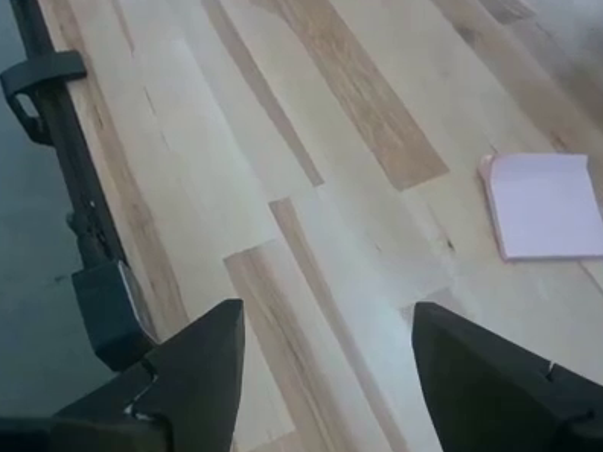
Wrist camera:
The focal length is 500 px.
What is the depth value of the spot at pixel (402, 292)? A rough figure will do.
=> 0.31 meters.
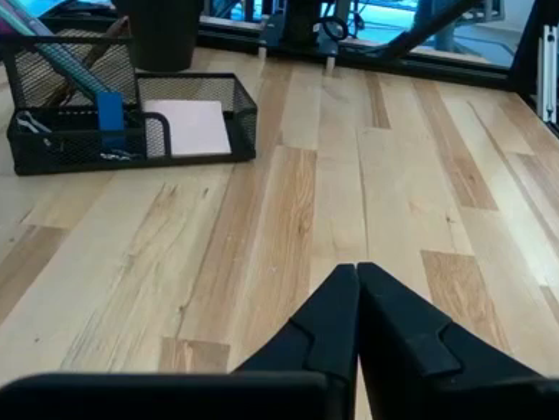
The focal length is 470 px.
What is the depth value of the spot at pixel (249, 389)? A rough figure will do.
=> 0.04 meters.
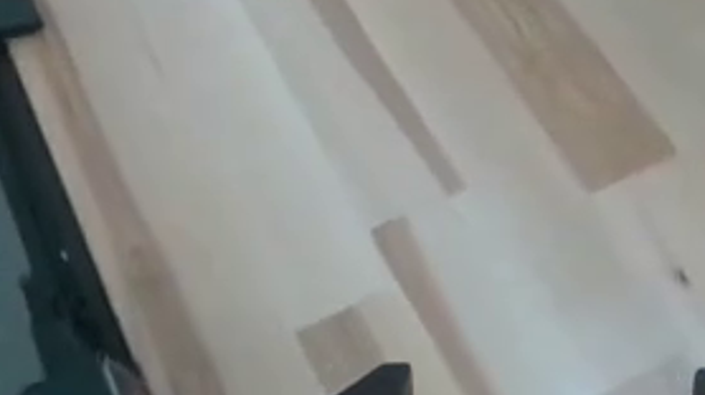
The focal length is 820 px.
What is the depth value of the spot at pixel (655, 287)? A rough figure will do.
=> 0.31 meters.
